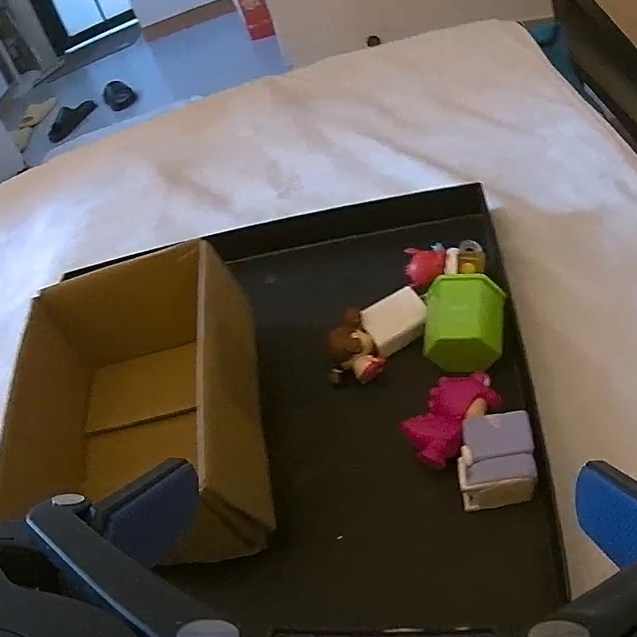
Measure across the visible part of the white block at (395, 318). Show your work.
Real span: about 3.8 cm
Edges: (384, 298), (409, 343)
Span in the image = sqrt((409 - 384)^2 + (343 - 298)^2) = 51 px
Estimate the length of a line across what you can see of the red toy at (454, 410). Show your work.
Real span: about 6.5 cm
Edges: (417, 452), (487, 374)
Span in the image = sqrt((487 - 417)^2 + (452 - 374)^2) = 105 px
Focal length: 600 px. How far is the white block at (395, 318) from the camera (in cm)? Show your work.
Depth = focal length * real span / span in the image = 600 * 3.8 / 51 = 44.7 cm
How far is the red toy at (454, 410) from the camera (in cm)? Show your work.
Depth = focal length * real span / span in the image = 600 * 6.5 / 105 = 37.1 cm
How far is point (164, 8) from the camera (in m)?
2.487
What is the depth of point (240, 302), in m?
0.419
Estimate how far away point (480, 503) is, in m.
0.334
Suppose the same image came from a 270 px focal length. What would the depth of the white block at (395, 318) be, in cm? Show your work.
Depth = focal length * real span / span in the image = 270 * 3.8 / 51 = 20.1 cm
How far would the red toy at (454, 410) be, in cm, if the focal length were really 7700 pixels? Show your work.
Depth = focal length * real span / span in the image = 7700 * 6.5 / 105 = 476.7 cm
